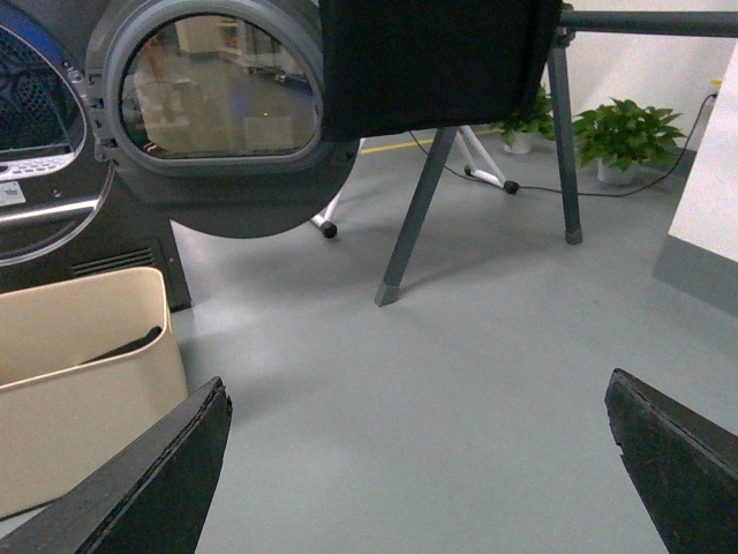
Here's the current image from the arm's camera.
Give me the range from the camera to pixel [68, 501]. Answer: 6.4 cm
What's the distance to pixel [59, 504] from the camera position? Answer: 6.4 cm
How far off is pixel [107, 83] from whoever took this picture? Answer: 76.1 cm
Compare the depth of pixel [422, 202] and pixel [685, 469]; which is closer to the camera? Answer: pixel [685, 469]
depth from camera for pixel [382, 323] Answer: 102.9 cm
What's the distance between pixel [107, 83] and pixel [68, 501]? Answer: 88.0 cm
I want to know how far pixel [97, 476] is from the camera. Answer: 6.9 cm
